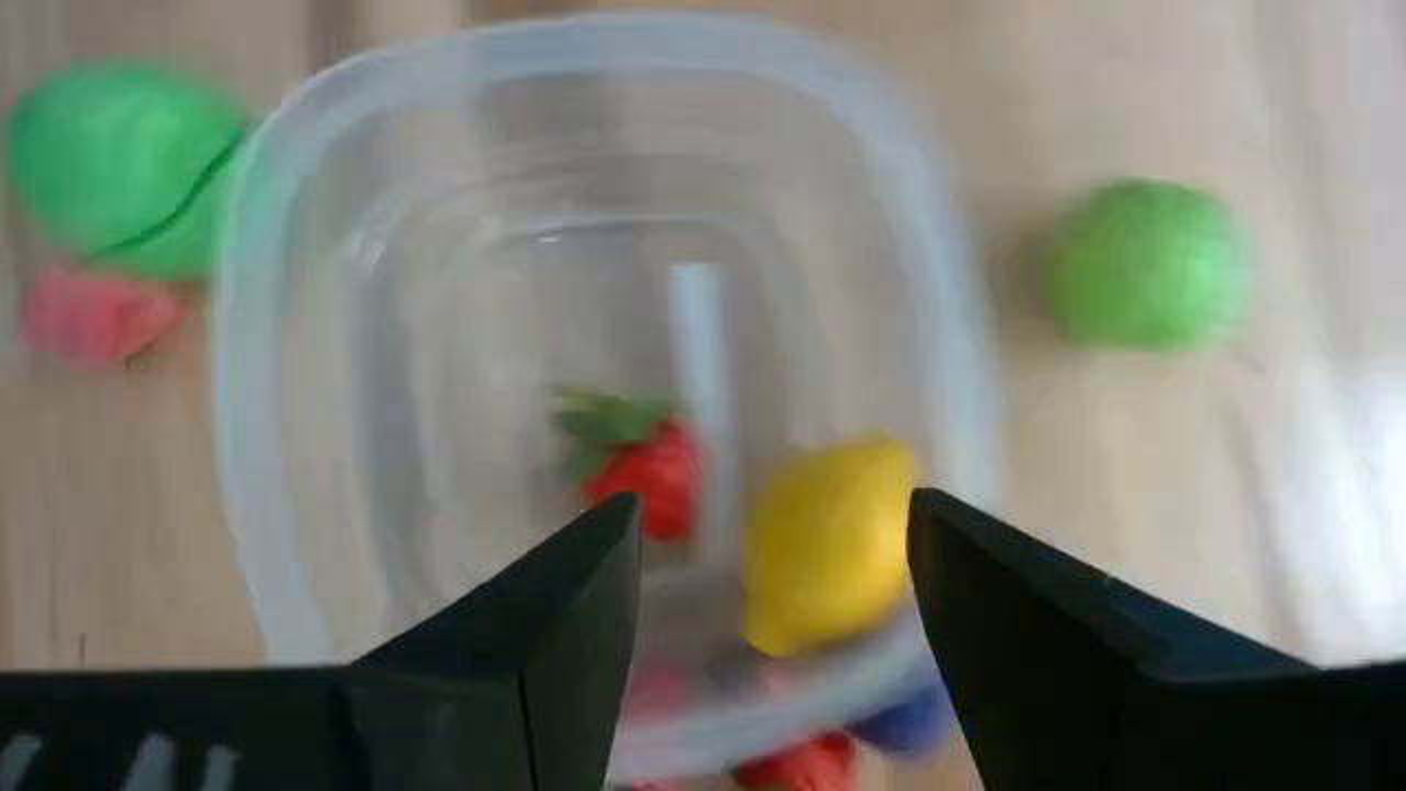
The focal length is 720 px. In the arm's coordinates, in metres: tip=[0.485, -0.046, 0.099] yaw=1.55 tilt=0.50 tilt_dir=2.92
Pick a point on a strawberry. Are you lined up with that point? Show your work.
Strawberry: at (640, 475)
Going straight down, the gripper lands at: (715, 507)
Offset right in the image ≈ -0.022 m
Offset up in the image ≈ 0.009 m
Image right, in the arm's axes = (cos(yaw), sin(yaw)) = (cos(1.55), sin(1.55)) = (0.021, 1.000)
Image up, in the arm's axes = (-sin(yaw), cos(yaw)) = (-1.000, 0.021)
Move = offset right * image right + offset up * image up = -0.022 * (0.021, 1.000) + 0.009 * (-1.000, 0.021) = (-0.009, -0.022) m
Goal = tip + move = (0.485, -0.046) + (-0.009, -0.022) = (0.476, -0.068) m
Distance to move = sqrt((-0.009)^2 + (-0.022)^2) = 0.024 m
Lined up (within 0.02 m)? 0.024 >= 0.02, so no
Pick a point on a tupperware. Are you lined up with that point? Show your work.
Tupperware: at (594, 376)
Going straight down, the gripper lands at: (715, 507)
Offset right in the image ≈ -0.036 m
Offset up in the image ≈ 0.037 m
Image right, in the arm's axes = (cos(yaw), sin(yaw)) = (cos(1.55), sin(1.55)) = (0.021, 1.000)
Image up, in the arm's axes = (-sin(yaw), cos(yaw)) = (-1.000, 0.021)
Move = offset right * image right + offset up * image up = -0.036 * (0.021, 1.000) + 0.037 * (-1.000, 0.021) = (-0.038, -0.035) m
Goal = tip + move = (0.485, -0.046) + (-0.038, -0.035) = (0.447, -0.081) m
Distance to move = sqrt((-0.038)^2 + (-0.035)^2) = 0.052 m
Lined up (within 0.02 m)? 0.052 >= 0.02, so no
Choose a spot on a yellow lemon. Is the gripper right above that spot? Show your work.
Yellow lemon: at (824, 539)
Going straight down, the gripper lands at: (715, 507)
Offset right in the image ≈ 0.021 m
Offset up in the image ≈ -0.007 m
Image right, in the arm's axes = (cos(yaw), sin(yaw)) = (cos(1.55), sin(1.55)) = (0.021, 1.000)
Image up, in the arm's axes = (-sin(yaw), cos(yaw)) = (-1.000, 0.021)
Move = offset right * image right + offset up * image up = 0.021 * (0.021, 1.000) + (-0.007) * (-1.000, 0.021) = (0.007, 0.021) m
Goal = tip + move = (0.485, -0.046) + (0.007, 0.021) = (0.492, -0.025) m
Distance to move = sqrt(0.007^2 + 0.021^2) = 0.022 m
Lined up (within 0.02 m)? 0.022 >= 0.02, so no
